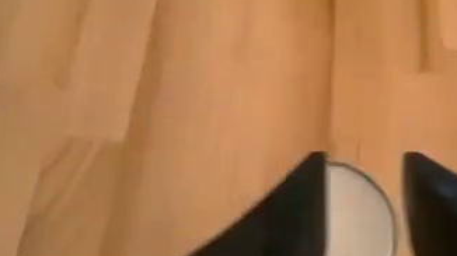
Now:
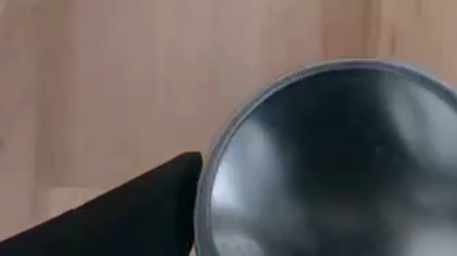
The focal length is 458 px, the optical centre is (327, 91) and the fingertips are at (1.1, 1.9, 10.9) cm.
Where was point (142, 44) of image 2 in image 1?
[187, 176]
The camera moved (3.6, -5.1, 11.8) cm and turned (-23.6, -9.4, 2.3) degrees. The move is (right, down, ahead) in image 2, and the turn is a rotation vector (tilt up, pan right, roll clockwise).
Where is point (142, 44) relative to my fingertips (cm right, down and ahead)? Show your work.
Match in image 1: (187, 176)
Lens distortion: small
With the camera's turn undone = (187, 176) rotated by (23.6, 9.4, -2.3) degrees = (266, -12)
Disparity in x = 266 − 142 = 124 px
Pixels from centre = 266 − 327 = -61 px
Depth = (focal length × move right − pixels from centre × move ahead) / disparity = (458 × 3.6 − (-61) × 11.8) / 124 = (1648.8 − (-719.8)) / 124 = 2368.6 / 124 = 19.1 cm
Right of the camera = (x − centre x) × depth / focal length = (142 − 327) × 19.1 / 458 = -7.7 cm
Down from the camera = (y − centre y) × depth / focal length = (44 − 91) × 19.1 / 458 = -2.0 cm
From the fingertips = (right, down, depth) − fingertips = (-7.7, -2.0, 19.1) − (1.1, 1.9, 10.9) = (-8.8, -3.9, 8.2) cm
If I closed now, would that point be between the fingertips? no
